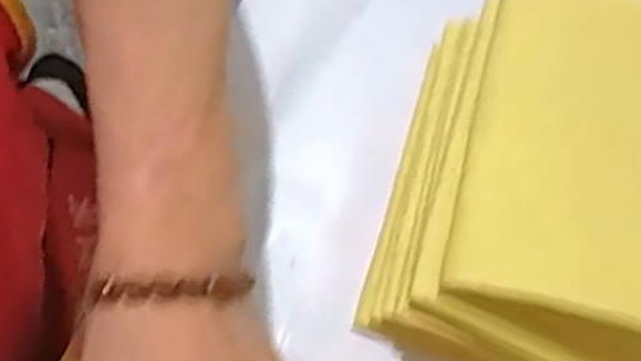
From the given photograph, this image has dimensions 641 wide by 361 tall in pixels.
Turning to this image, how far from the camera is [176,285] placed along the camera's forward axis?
28.7 centimetres

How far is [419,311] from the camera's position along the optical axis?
1.276 ft

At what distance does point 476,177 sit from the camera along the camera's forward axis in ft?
1.361

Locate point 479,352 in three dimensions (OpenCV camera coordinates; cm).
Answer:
(7.1, 7.8, 40.8)

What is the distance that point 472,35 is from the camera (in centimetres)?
44.3

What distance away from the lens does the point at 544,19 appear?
41.9cm

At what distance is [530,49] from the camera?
0.419 m

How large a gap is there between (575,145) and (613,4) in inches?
2.51

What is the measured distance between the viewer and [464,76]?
43.6 cm

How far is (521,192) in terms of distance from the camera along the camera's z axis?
0.410 meters

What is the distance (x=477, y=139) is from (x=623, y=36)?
0.247ft

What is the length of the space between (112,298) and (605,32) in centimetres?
25.2

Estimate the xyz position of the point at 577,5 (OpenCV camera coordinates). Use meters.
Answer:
(0.114, -0.078, 0.415)

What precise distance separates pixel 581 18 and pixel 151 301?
0.241 m

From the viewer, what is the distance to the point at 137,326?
281mm

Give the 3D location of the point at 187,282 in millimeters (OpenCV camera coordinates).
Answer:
(-44, 34, 288)
